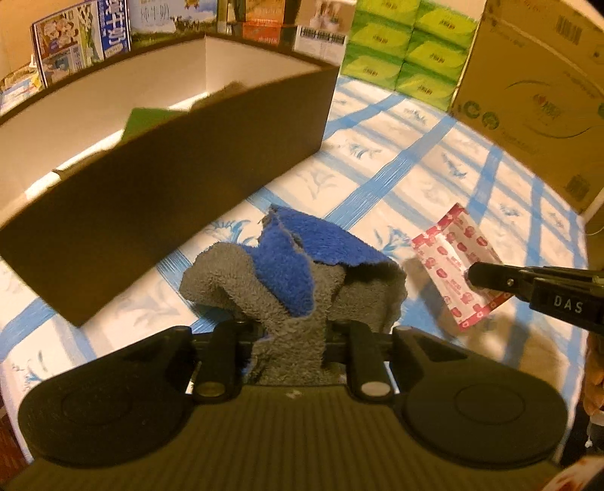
Relative to the blue-checked sheet at x=434, y=159, how far back does the spot at x=377, y=95 sit? (Unit: m) -> 0.123
Distance of the spot at x=183, y=165 from the lens? (Unit: m) -> 0.187
Can you tell if the spot at x=316, y=11 is closer to the camera than the spot at x=147, y=224? (yes/no) -> no
I'd like the distance from the camera to the spot at x=434, y=204. (Unit: m) -> 0.321
Find the depth of the spot at x=475, y=92. (Unit: m) -> 0.457
Is the spot at x=439, y=111 out past 0.3 m from the camera? (yes/no) -> yes
Tell me how far it is between the blue-checked sheet at x=434, y=159 and the spot at x=377, y=95. (Unit: m) -> 0.217
